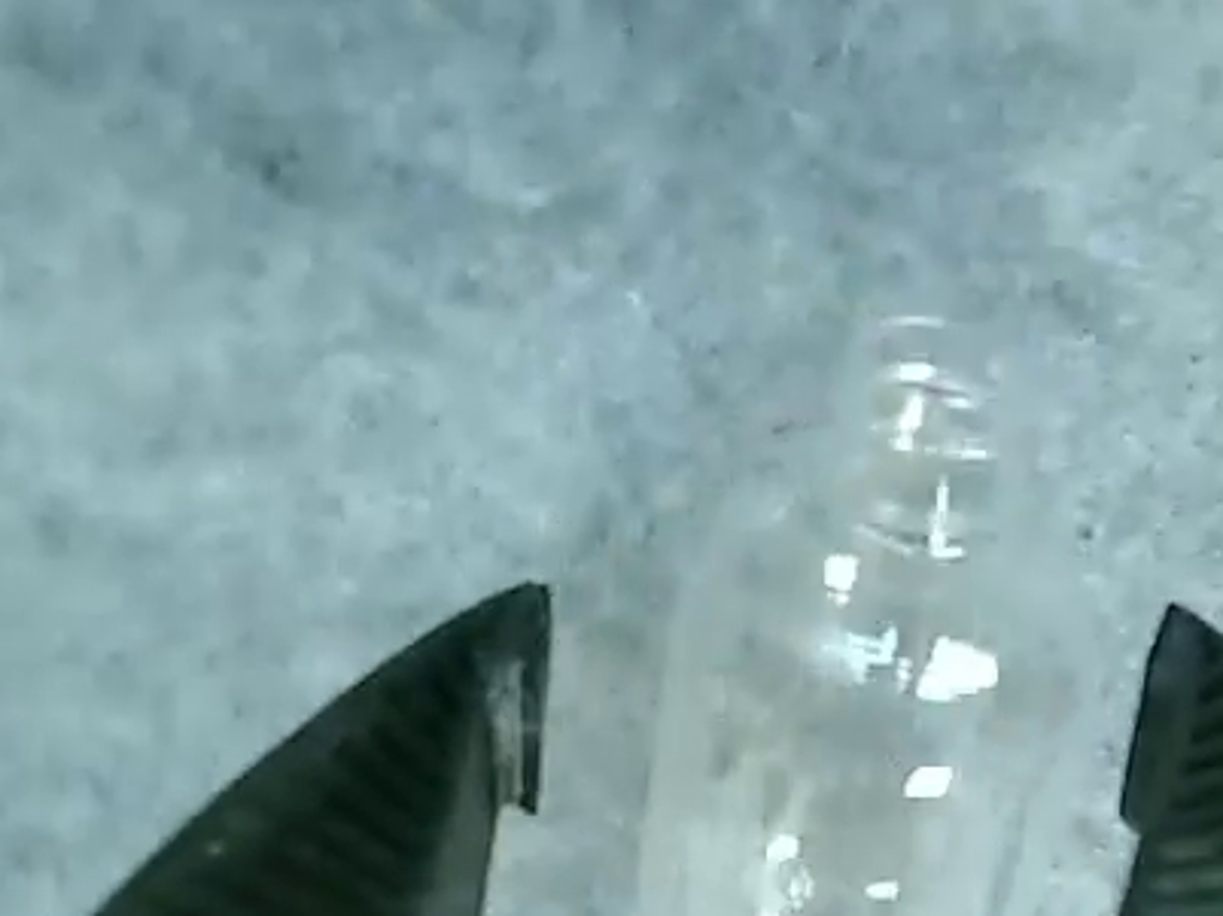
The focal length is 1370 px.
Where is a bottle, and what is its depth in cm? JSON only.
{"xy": [871, 713], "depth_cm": 15.7}
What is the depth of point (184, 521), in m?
0.156
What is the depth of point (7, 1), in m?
0.131
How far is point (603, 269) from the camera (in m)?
0.139
